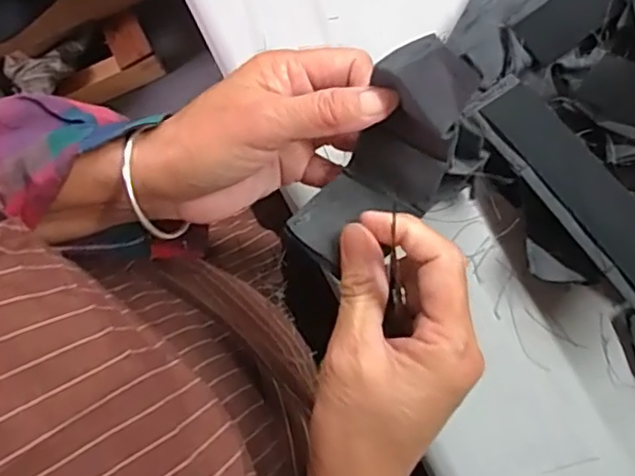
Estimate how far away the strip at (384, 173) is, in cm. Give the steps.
Edges: (452, 50), (326, 277)
True span ≈ 11.6 cm
Apparent span = √((452 − 326)² + (277 − 50)²) = 260 px
Focal length ≈ 610 px
Distance = focal length × true span / apparent span = 610 × 11.6 / 260 = 27.2 cm
